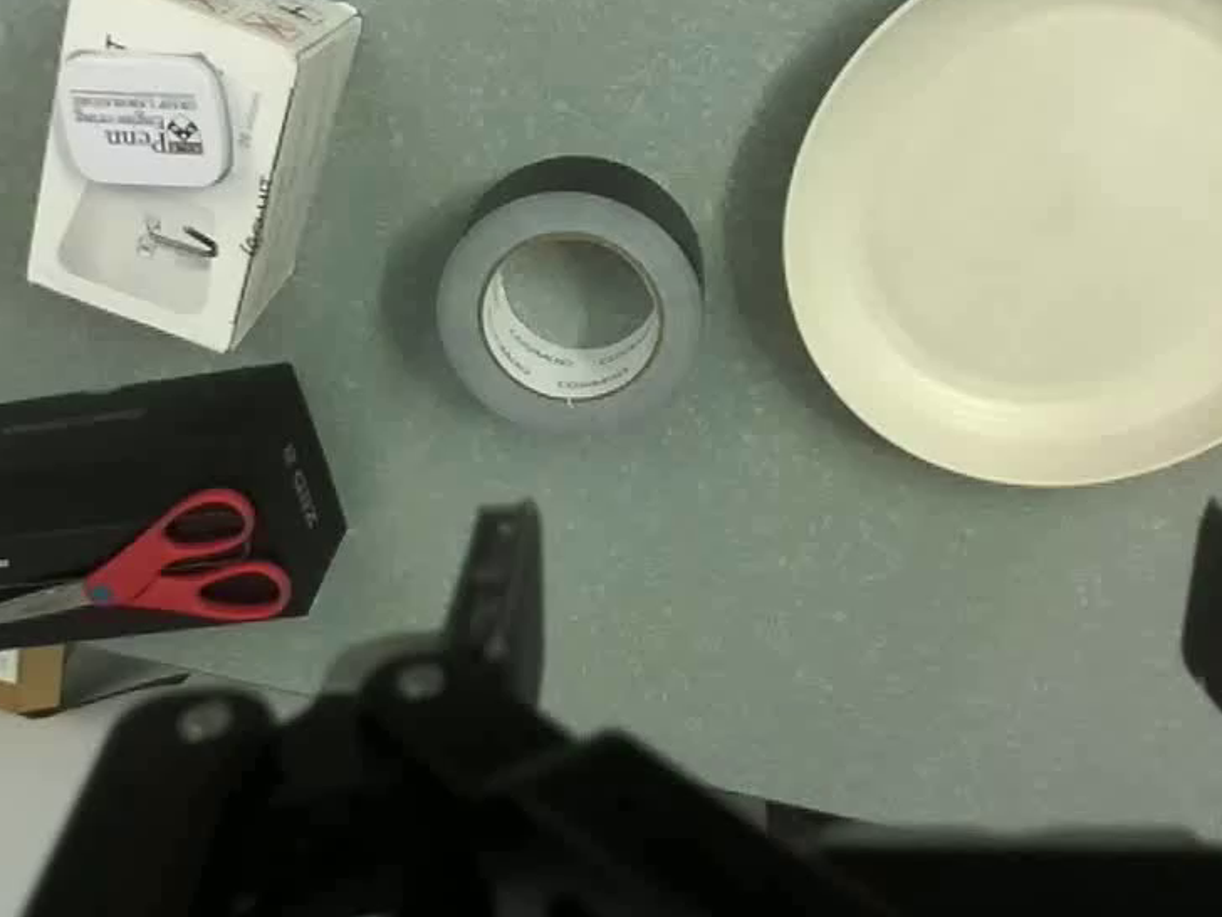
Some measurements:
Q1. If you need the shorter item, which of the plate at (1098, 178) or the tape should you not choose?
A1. The plate.

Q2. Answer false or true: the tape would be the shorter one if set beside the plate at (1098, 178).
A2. True.

